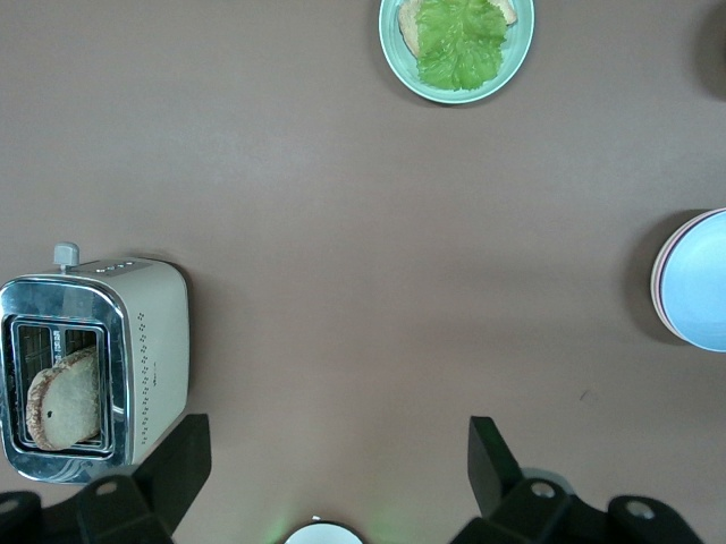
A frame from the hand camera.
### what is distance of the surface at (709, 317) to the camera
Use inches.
The surface at (709, 317) sits about 24.4 inches away.

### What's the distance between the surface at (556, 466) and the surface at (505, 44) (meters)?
approx 0.623 meters

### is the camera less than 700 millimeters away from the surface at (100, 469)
yep

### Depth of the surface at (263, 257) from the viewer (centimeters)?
I'd estimate 63.7 centimeters.

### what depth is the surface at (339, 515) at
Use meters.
About 0.705 meters.

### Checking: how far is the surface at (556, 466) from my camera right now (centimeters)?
About 68.6 centimeters from the camera.

